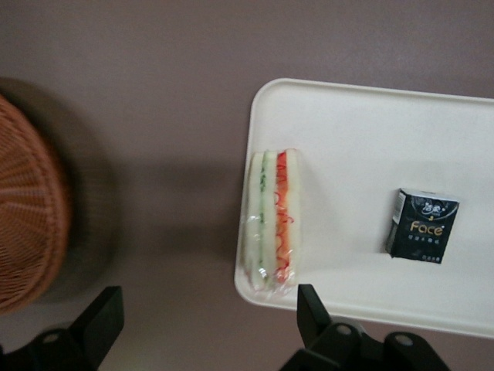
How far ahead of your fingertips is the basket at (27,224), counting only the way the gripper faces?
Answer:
8.0 inches more.
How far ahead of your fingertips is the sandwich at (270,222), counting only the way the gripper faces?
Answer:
5.5 inches more.
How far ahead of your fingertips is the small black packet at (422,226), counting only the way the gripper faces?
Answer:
5.7 inches more.
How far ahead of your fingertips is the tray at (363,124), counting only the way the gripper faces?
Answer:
6.7 inches more.
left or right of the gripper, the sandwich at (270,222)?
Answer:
Should be right.
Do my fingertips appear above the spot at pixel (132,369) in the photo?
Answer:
Yes.
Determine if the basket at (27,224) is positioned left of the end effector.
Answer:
yes
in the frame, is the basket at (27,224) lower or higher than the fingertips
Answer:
In the frame, the basket at (27,224) appears higher than the fingertips.
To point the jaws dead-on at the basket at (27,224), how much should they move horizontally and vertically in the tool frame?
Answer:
Shift 10.2 inches left and 1.0 inches down.
